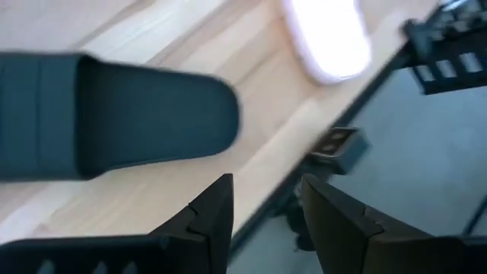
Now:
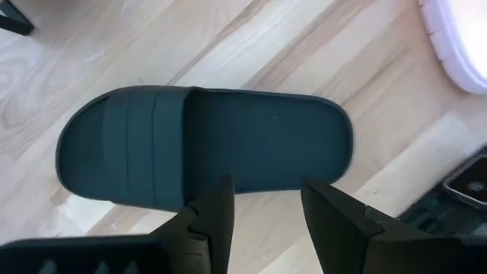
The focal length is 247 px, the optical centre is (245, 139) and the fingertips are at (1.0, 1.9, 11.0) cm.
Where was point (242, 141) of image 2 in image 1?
[140, 112]
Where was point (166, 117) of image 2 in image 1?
[55, 79]
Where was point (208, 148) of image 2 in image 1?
[104, 120]
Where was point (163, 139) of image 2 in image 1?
[51, 102]
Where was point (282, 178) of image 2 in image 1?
[178, 149]
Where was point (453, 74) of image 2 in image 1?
[309, 70]
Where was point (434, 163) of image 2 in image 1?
[303, 137]
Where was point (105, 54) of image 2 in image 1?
out of view
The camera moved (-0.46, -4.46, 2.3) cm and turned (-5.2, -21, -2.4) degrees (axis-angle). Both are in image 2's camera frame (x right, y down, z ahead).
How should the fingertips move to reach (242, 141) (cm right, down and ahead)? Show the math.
Match in image 1: (140, 112)
Lens distortion: small
Corrected for the turn = (140, 112) rotated by (5.2, 21, 2.4) degrees = (237, 90)
Parallax in y = 90 - 141 = -51 px
Pixels from centre = 90 - 139 = -49 px
Depth = (focal length * move down - pixels from centre * move ahead) / parallax = (247 * (-4.46) - (-49) * 2.3) / (-51) = (-1101.62 - (-112.7)) / (-51) = -988.92 / (-51) = 19.4 cm
Right of the camera = (x - centre x) * depth / focal length = (242 - 245) * 19.4 / 247 = -0.2 cm
Down from the camera = (y - centre y) * depth / focal length = (141 - 139) * 19.4 / 247 = 0.2 cm
Offset = (right, down, depth) - fingertips = (-0.2, 0.2, 19.4) - (1.0, 1.9, 11.0) = (-1.2, -1.7, 8.4) cm
If I closed now, would that point be between the fingertips? no
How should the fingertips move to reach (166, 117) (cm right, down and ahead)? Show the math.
Match in image 1: (55, 79)
Lens distortion: small
Corrected for the turn = (55, 79) rotated by (5.2, 21, 2.4) degrees = (171, 62)
Parallax in y = 62 - 117 = -55 px
Pixels from centre = 62 - 139 = -77 px
Depth = (focal length * move down - pixels from centre * move ahead) / parallax = (247 * (-4.46) - (-77) * 2.3) / (-55) = (-1101.62 - (-177.1)) / (-55) = -924.52 / (-55) = 16.8 cm
Right of the camera = (x - centre x) * depth / focal length = (166 - 245) * 16.8 / 247 = -5.4 cm
Down from the camera = (y - centre y) * depth / focal length = (117 - 139) * 16.8 / 247 = -1.5 cm
Offset = (right, down, depth) - fingertips = (-5.4, -1.5, 16.8) - (1.0, 1.9, 11.0) = (-6.4, -3.4, 5.8) cm
If I closed now, would that point be between the fingertips? no
